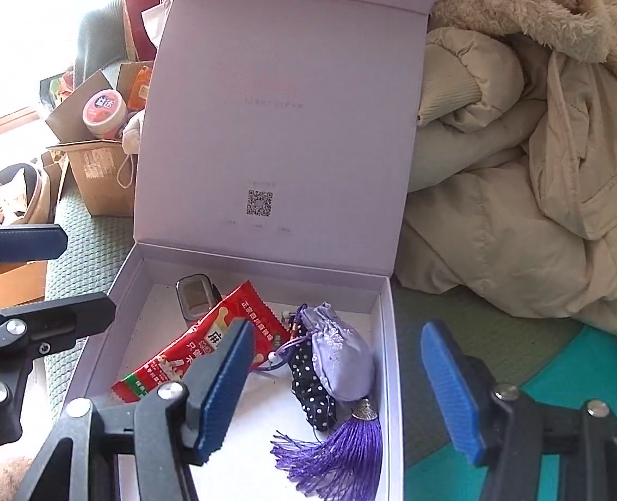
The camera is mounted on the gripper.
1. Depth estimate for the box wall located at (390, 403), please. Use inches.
8.0
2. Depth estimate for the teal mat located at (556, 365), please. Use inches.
10.5
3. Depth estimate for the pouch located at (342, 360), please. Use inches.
8.7
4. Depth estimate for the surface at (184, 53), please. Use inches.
9.0
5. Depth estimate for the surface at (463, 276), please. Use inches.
12.1
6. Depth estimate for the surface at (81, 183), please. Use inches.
12.4
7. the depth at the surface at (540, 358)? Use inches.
10.9
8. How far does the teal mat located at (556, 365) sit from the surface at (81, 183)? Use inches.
22.1
